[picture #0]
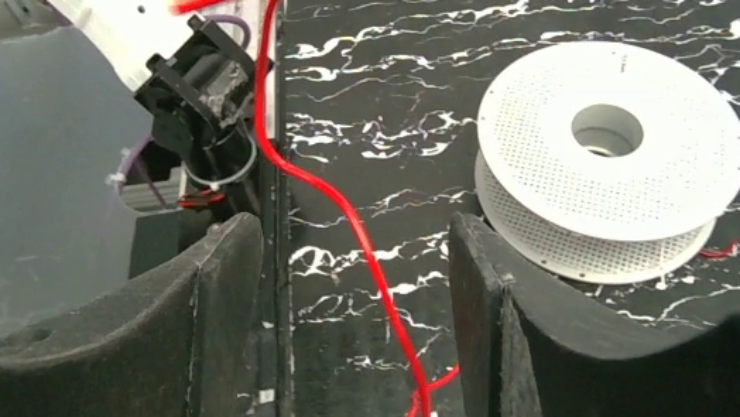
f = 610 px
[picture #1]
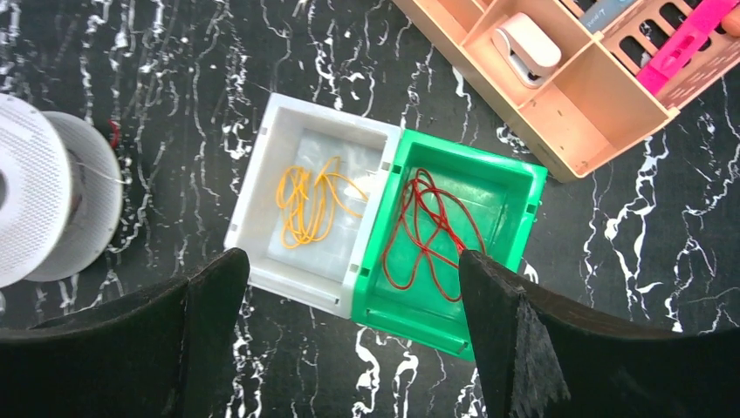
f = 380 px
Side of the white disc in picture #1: left.
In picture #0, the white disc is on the right.
